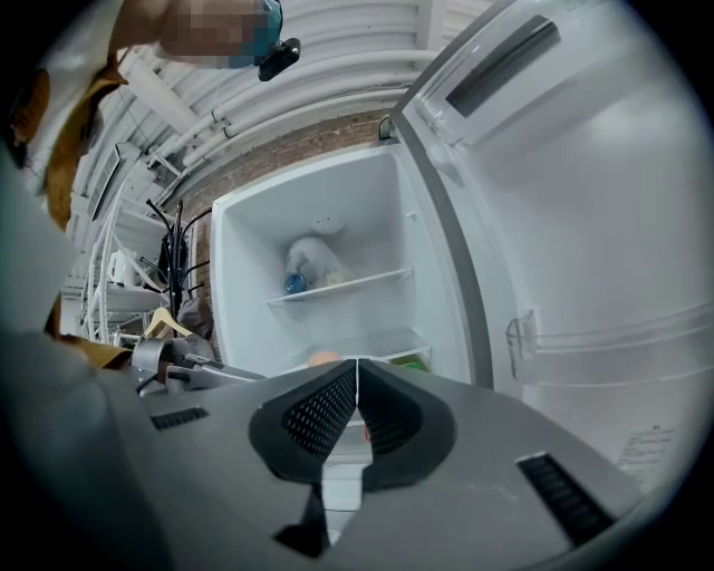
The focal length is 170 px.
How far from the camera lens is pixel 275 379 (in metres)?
0.07

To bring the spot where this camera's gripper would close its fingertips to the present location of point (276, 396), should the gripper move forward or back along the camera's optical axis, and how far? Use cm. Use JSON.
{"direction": "back", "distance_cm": 4.6}

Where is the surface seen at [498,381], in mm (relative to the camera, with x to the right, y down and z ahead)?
(158, 113, 141)

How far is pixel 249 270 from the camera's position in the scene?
15.30 inches

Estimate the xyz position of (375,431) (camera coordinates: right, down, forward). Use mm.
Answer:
(11, 93, 85)

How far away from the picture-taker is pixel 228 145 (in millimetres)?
887

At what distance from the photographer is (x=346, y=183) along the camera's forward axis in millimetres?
350

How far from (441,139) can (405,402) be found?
244mm

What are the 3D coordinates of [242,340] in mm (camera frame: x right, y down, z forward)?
(-249, 127, 314)

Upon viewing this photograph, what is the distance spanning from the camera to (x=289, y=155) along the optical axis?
949mm

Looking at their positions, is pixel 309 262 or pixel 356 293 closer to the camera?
pixel 309 262

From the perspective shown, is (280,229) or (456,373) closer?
(456,373)

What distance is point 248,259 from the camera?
39.0 cm

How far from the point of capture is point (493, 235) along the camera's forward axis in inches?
5.38

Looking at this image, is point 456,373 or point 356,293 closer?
point 456,373

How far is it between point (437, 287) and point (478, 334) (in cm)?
11.8

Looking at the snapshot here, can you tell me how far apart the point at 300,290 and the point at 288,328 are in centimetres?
14.3

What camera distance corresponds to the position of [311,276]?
576 millimetres

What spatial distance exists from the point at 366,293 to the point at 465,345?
1.620ft

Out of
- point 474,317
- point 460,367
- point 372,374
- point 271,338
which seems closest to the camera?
point 372,374

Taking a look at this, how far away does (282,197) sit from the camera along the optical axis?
1.137 feet

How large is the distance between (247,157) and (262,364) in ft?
4.89

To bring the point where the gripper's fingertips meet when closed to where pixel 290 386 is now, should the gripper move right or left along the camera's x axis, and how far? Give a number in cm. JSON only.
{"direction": "left", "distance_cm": 2.5}

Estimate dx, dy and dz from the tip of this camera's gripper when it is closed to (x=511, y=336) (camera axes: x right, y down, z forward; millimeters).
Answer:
(160, 1, 23)

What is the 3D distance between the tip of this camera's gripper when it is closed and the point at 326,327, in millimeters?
609

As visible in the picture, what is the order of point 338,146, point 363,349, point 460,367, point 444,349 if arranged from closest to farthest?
point 460,367, point 444,349, point 363,349, point 338,146

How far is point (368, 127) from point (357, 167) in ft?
3.32
